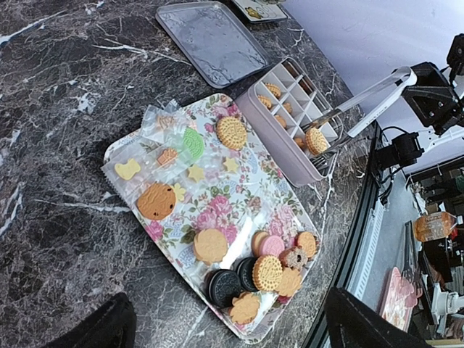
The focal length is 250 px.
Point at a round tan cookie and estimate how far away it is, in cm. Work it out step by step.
Position in the image: (156, 202)
Edges: (146, 191), (169, 214)
Size in the image = sqrt((169 - 146)^2 + (214 - 191)^2) = 33 px
True size ≈ 3.5 cm
Distance from the camera = focal length * true size / size in the image = 250 * 3.5 / 33 = 26.5 cm
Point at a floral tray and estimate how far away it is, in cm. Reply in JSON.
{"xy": [241, 203], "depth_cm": 32.8}
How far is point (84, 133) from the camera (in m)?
0.242
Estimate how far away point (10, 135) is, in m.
0.191
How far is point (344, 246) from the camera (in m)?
0.446
